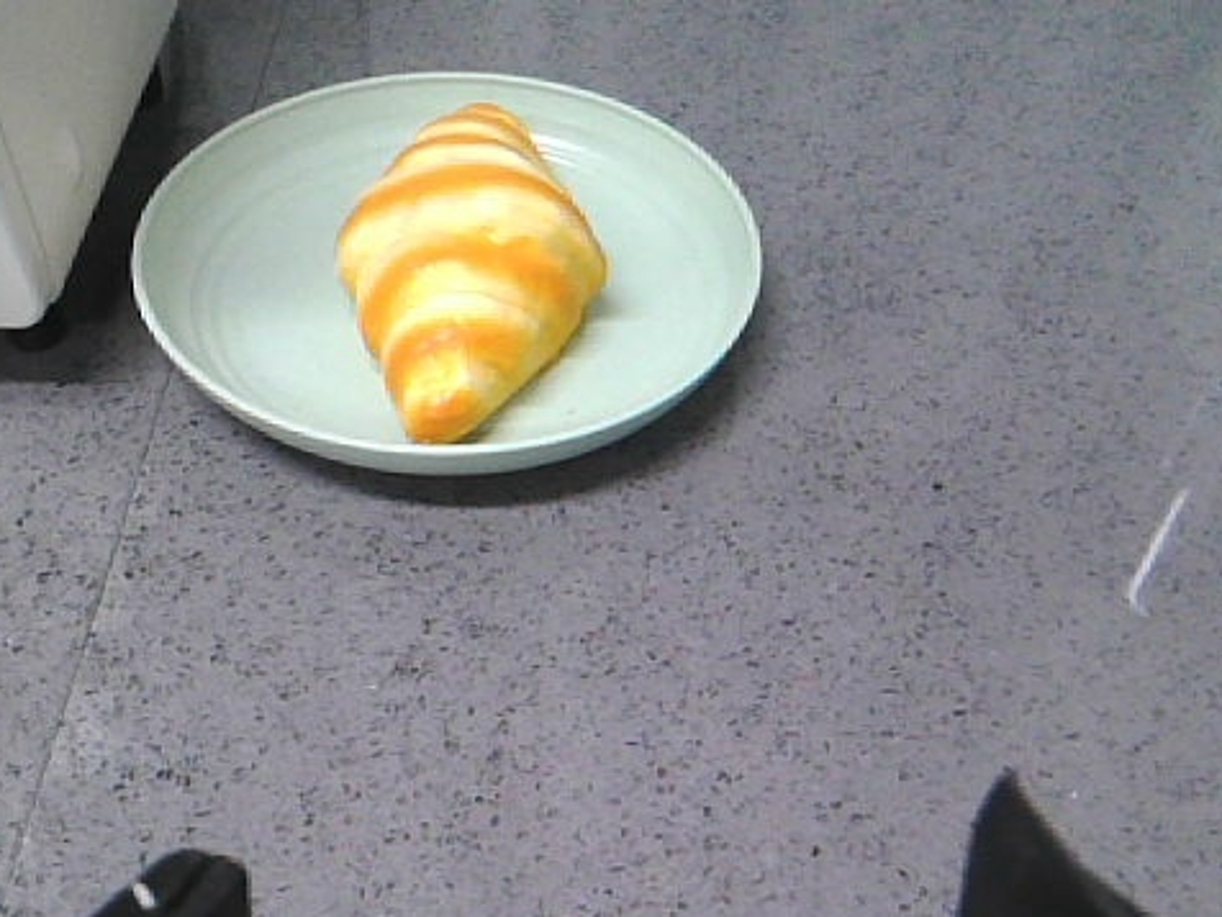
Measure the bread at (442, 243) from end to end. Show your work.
Real size ≈ 7.9 cm
Endpoints: (391, 167), (531, 376)
Size in pixels = sqrt((531 - 391)^2 + (376 - 167)^2) = 252 px
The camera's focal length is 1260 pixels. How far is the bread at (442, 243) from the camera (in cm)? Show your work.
Distance = focal length * real size / size in pixels = 1260 * 7.9 / 252 = 39.5 cm
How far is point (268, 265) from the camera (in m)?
0.42
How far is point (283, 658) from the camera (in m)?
0.33
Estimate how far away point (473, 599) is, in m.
0.34
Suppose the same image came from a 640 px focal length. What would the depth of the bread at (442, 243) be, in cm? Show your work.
Distance = focal length * real size / size in pixels = 640 * 7.9 / 252 = 20.1 cm
